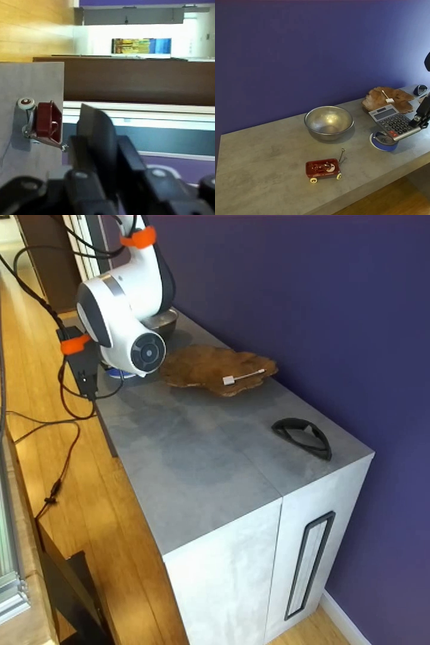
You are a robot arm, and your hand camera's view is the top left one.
Question: Can you tell how far the small red toy wagon at (46, 120) is from the camera, in meters? Digits only.
Answer: 0.44

Question: Which is the closer of the two, the point at (78, 5) or the point at (199, 134)?
Answer: point at (199, 134)

Question: Please report the distance between the lens and the point at (78, 146). Give it in meters. Digits only.
Answer: 0.15

Question: How far is the point at (119, 38) from where the picture was taken, in meters? Digits only.
Answer: 5.58

Question: How far apart, point to point, are the point at (78, 5) and the point at (78, 146), in meters? Digits only.
Answer: 5.51

Question: From the camera, how far is the point at (156, 114), in meters? Digits only.
Answer: 3.29

Question: What's the distance to the point at (33, 4) from the camera position, in meters? Digits only.
Answer: 3.33

